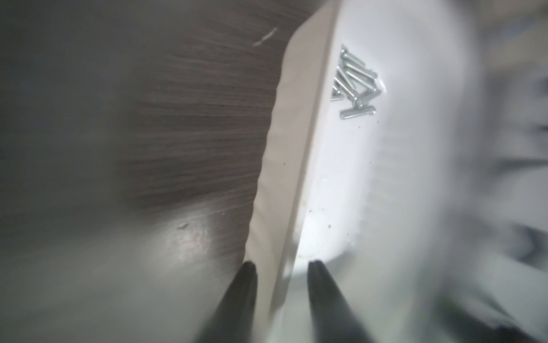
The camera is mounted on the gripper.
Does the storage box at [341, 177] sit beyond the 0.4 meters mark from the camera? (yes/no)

No.

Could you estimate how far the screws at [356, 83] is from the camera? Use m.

Around 0.166 meters.

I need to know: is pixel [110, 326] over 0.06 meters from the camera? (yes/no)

Yes.

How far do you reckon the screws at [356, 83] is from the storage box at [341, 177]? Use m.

Around 0.079 meters.

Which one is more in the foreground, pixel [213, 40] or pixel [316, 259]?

Pixel [213, 40].

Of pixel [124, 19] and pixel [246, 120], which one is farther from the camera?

Pixel [246, 120].

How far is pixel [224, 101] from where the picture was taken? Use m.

Around 0.120 meters.

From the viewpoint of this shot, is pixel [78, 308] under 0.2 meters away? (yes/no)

Yes.

